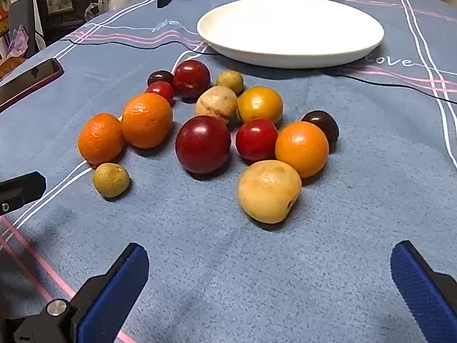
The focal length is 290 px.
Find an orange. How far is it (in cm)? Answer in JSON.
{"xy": [302, 146], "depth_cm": 18.8}
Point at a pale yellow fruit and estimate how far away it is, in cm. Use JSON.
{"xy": [271, 184], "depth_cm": 16.6}
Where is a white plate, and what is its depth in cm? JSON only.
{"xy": [265, 30], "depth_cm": 40.0}
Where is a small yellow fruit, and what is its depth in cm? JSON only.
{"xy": [226, 75], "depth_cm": 27.5}
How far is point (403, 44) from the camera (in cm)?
37.2
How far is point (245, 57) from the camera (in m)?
0.297
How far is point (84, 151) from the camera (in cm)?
20.1
